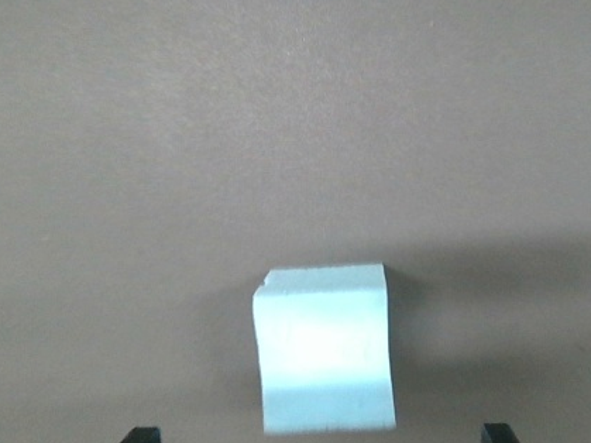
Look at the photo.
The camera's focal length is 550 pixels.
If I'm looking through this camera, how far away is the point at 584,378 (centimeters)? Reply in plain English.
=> 27.2 cm.
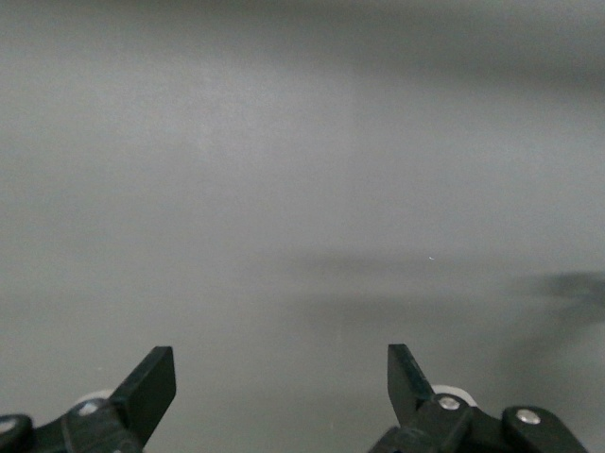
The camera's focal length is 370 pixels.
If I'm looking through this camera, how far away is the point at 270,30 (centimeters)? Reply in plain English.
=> 51.3 cm.
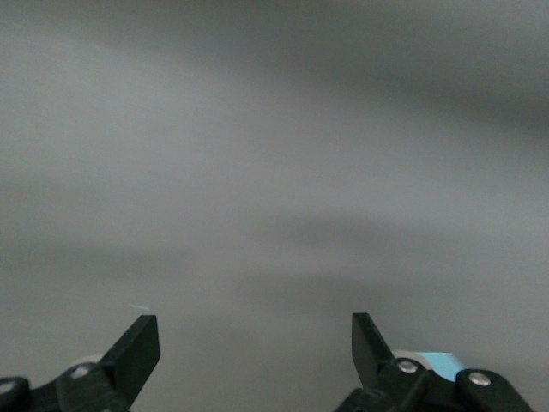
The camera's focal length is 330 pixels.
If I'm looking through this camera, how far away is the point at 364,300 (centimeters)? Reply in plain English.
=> 39.4 cm.
